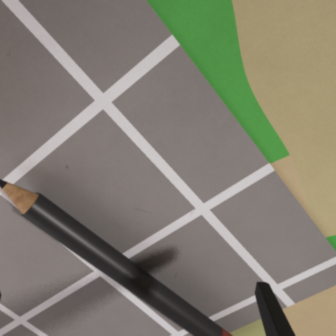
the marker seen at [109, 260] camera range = 0.144 m.
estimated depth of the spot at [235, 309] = 0.172 m.
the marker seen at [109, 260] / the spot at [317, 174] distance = 0.091 m.
